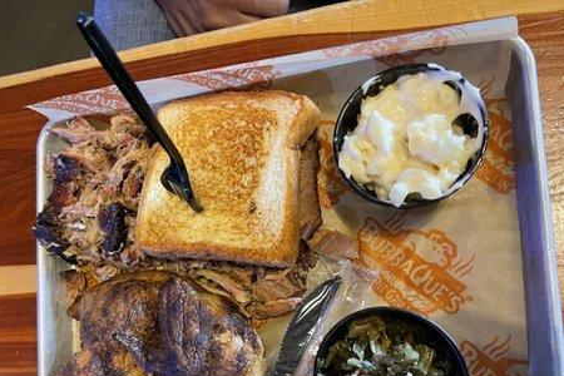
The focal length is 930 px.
The physical width of the pulled pork comes out to 132 millimeters.
The physical width of the toasted bread slice comes out to 113 millimeters.
Out of the toasted bread slice and the black plastic fork, the one further from the camera is the toasted bread slice.
Between the pulled pork at pixel (112, 221) and the roasted chicken half at pixel (152, 356), the distance is 101 millimeters.
The distance from the camera to the pulled pork is 612 millimeters.
